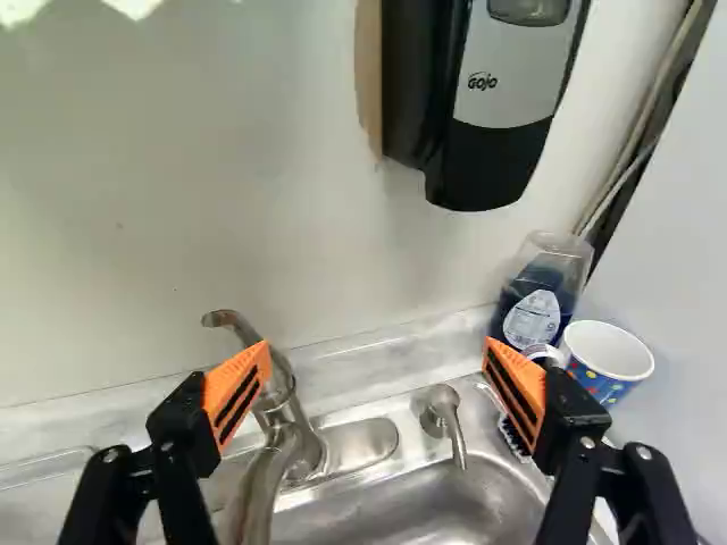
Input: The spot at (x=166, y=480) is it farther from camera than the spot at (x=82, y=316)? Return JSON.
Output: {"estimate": false}
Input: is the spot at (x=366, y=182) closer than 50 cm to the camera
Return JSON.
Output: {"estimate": true}
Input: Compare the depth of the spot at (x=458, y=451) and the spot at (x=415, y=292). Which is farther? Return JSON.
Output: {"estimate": "spot at (x=415, y=292)"}
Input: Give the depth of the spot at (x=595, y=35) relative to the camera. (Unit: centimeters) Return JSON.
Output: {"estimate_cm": 24.6}
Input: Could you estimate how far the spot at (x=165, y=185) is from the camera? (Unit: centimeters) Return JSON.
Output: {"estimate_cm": 23.0}
